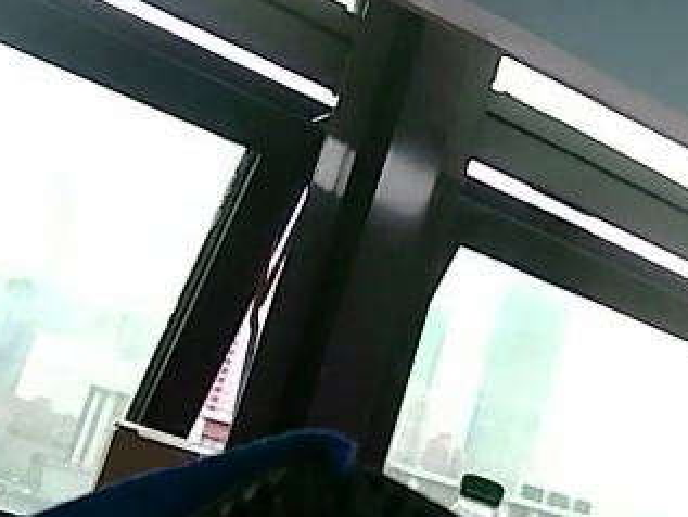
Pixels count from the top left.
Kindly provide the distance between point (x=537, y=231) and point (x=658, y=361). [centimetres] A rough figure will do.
24 centimetres.
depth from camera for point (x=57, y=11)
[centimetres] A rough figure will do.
82 centimetres.
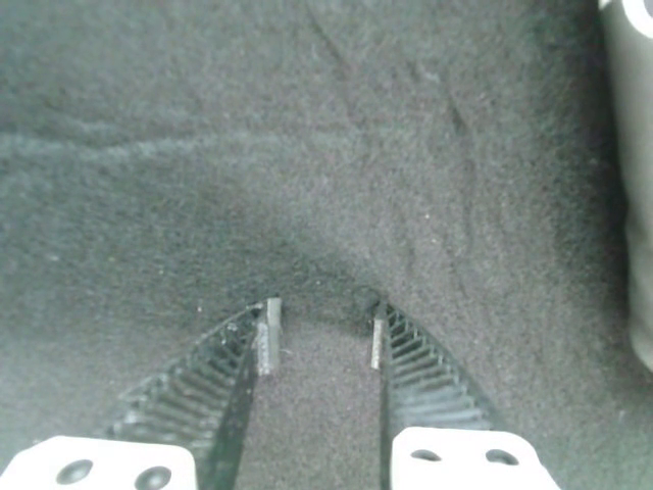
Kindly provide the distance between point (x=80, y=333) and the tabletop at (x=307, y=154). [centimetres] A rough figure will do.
10 centimetres.
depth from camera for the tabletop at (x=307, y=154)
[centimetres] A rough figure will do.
16 centimetres.
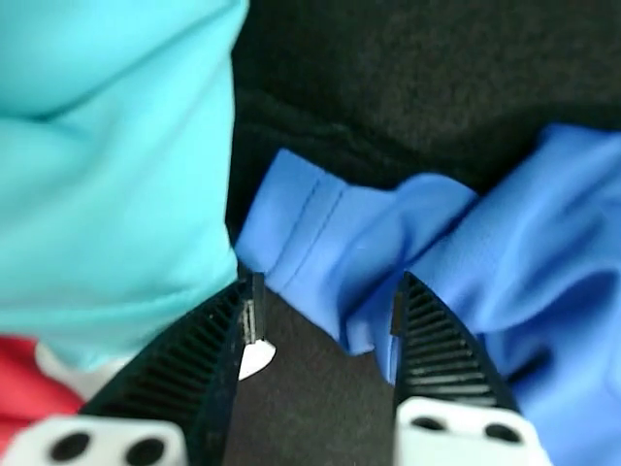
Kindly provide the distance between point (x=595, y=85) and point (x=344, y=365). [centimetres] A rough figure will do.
13 centimetres.
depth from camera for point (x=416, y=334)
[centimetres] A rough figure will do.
10 centimetres.
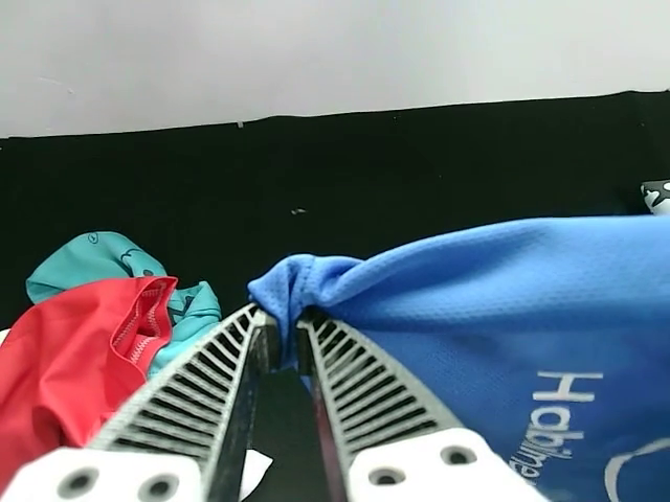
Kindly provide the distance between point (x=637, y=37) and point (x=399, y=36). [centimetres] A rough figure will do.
29 centimetres.
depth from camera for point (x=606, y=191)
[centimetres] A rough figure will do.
51 centimetres.
